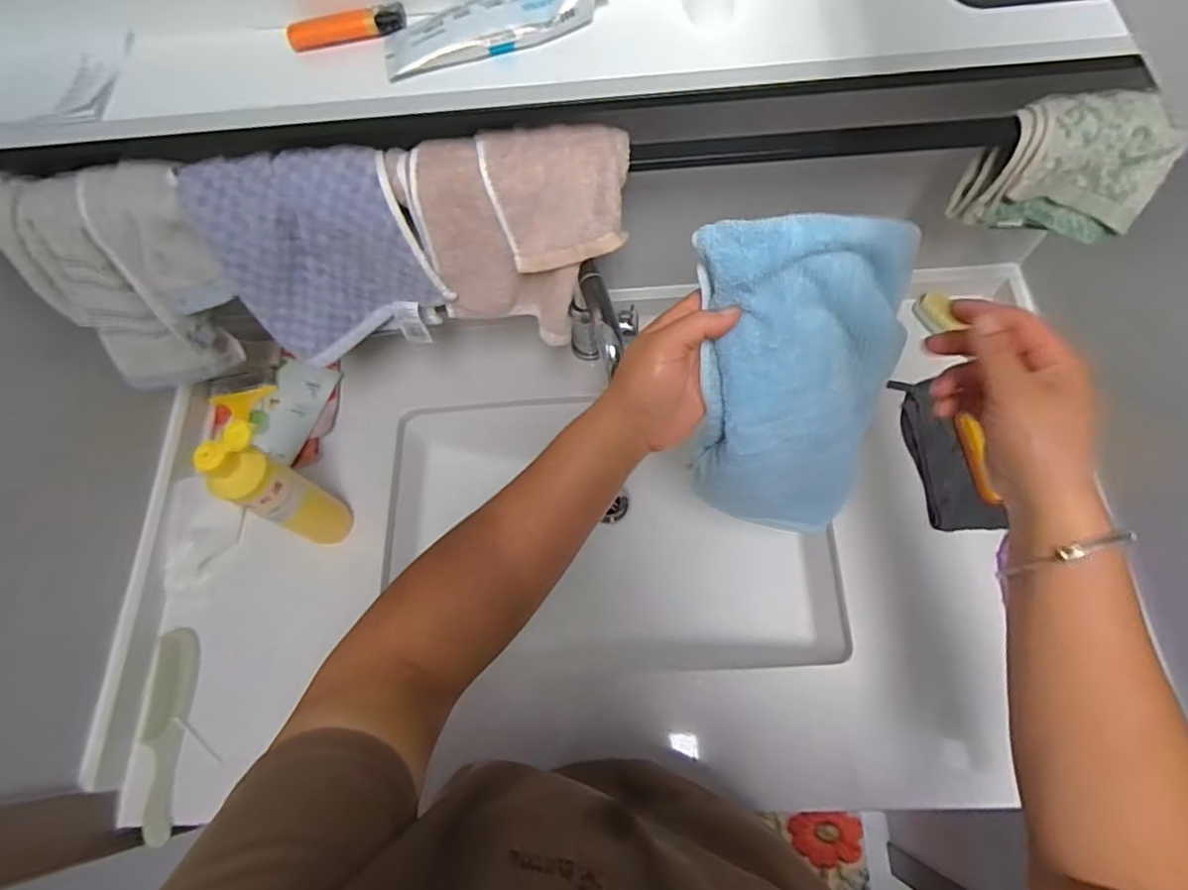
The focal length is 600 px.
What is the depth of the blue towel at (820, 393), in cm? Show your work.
Edges: (806, 214), (806, 532)
Actual size ≈ 24.2 cm
Size in pixels = 532 - 214 = 318 px
Depth = focal length × actual size / size in pixels = 600 × 24.2 / 318 = 45.7 cm
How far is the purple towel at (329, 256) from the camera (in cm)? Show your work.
Edges: (238, 158), (336, 361)
Actual size ≈ 19.7 cm
Size in pixels = √((336 - 238)² + (361 - 158)²) = 225 px
Depth = focal length × actual size / size in pixels = 600 × 19.7 / 225 = 52.5 cm
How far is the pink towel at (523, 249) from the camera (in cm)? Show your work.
Edges: (386, 166), (628, 166)
Actual size ≈ 20.7 cm
Size in pixels = 628 - 386 = 242 px
Depth = focal length × actual size / size in pixels = 600 × 20.7 / 242 = 51.3 cm
